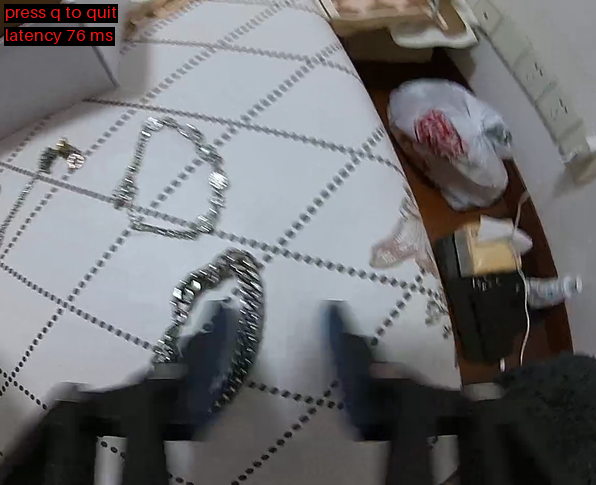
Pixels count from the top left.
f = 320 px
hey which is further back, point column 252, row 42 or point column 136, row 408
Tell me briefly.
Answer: Point column 252, row 42 lies farther out.
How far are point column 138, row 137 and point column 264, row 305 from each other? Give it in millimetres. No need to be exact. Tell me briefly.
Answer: ~110 millimetres
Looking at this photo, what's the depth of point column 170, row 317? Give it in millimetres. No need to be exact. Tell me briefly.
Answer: 126 millimetres from the camera.
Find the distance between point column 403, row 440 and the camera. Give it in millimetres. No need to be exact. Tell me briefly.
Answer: I'd estimate 59 millimetres.
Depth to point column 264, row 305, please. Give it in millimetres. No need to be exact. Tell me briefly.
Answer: 130 millimetres or so.
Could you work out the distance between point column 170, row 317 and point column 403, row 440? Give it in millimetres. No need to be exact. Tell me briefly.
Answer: About 103 millimetres, straight-line.
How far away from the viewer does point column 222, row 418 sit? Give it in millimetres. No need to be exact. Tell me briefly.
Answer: It's 116 millimetres away.
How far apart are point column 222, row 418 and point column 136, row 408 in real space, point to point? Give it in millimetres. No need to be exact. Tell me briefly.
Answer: Looks like 63 millimetres.
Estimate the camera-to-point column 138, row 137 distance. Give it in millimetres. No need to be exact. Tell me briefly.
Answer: Its depth is about 149 millimetres.
